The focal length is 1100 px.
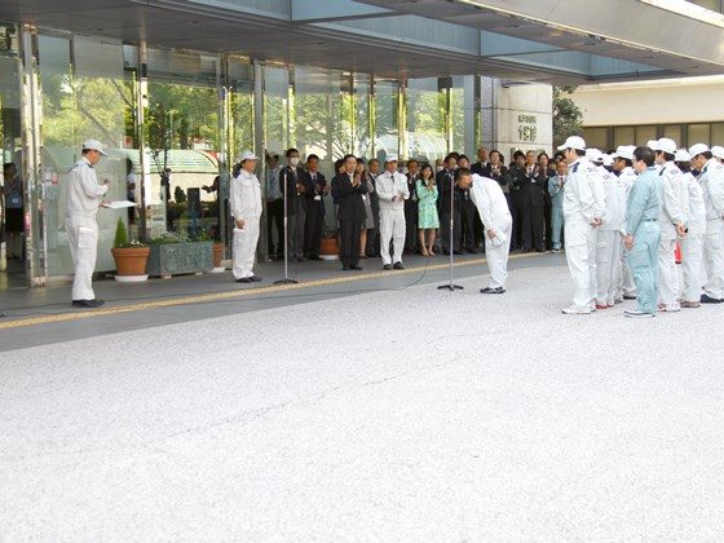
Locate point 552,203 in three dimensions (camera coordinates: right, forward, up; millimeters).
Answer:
(3938, 22570, 1402)

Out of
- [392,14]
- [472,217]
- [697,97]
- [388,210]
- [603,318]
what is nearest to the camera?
[603,318]

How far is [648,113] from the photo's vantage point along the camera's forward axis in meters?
38.6

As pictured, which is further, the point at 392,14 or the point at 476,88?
the point at 476,88

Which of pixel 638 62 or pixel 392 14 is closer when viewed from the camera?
pixel 392 14

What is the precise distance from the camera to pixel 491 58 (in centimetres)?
2096

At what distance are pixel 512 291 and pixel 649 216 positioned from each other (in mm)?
2807

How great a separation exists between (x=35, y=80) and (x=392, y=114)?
9731 mm

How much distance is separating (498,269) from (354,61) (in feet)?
24.5

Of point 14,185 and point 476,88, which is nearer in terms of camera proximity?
point 14,185

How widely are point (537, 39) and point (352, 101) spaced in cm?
607

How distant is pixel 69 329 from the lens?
11521mm

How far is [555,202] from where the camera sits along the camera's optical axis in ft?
73.5

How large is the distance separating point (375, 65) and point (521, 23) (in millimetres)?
5894

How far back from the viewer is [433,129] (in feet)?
81.8

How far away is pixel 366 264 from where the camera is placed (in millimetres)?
19877

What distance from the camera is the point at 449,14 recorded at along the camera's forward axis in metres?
14.5

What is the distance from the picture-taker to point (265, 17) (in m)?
15.5

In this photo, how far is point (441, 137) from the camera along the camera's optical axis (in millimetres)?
25142

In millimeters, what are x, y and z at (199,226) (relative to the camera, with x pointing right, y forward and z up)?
(-2807, 19025, 772)

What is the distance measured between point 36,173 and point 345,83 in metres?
8.51

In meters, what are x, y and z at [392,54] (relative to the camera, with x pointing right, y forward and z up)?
(0.55, 19.76, 3.90)

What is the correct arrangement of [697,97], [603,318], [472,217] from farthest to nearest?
[697,97]
[472,217]
[603,318]
